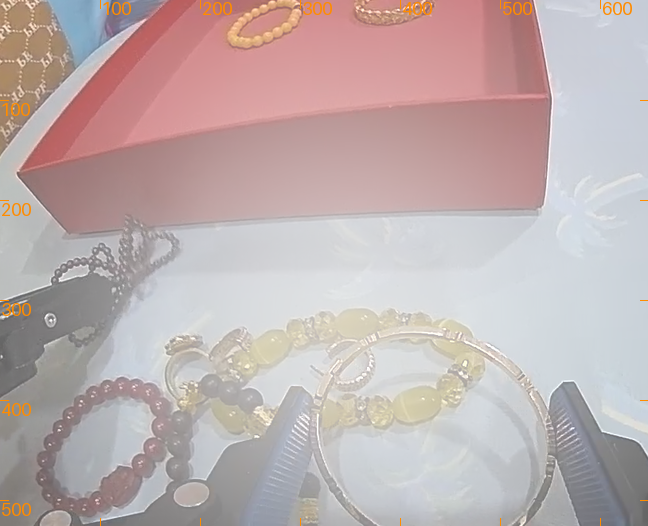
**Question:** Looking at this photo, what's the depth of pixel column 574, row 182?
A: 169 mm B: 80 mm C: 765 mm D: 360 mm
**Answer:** A

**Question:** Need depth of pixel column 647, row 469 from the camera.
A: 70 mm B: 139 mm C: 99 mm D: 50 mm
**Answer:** A

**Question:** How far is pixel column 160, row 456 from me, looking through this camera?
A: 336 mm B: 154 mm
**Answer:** B

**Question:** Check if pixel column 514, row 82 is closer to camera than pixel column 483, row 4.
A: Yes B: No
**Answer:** A

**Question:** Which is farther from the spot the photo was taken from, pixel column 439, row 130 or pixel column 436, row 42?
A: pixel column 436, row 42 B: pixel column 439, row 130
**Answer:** A

